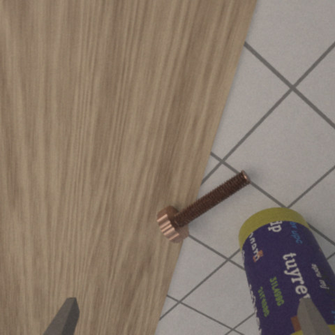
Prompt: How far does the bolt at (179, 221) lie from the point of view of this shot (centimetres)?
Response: The camera is 20.5cm from the bolt at (179, 221).

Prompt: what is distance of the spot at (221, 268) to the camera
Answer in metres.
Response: Around 0.248m.

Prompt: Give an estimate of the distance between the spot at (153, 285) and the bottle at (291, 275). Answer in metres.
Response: Roughly 0.122m.

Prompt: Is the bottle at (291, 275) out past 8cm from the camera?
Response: Yes.

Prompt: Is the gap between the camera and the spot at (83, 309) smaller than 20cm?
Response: No.

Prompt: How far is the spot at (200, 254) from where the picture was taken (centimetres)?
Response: It's 24.1cm away.

